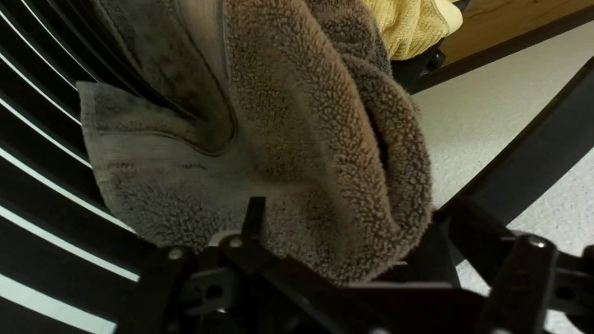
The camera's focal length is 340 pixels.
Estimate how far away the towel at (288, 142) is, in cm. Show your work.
Actual span ≈ 19.2 cm
Edges: (85, 142), (423, 142)
Span in pixels = 423 - 85 = 338 px
Distance from the camera = focal length · actual span / span in pixels = 340 · 19.2 / 338 = 19.3 cm
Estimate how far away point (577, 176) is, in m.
0.404
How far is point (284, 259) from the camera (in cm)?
9.8
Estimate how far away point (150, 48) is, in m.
0.257
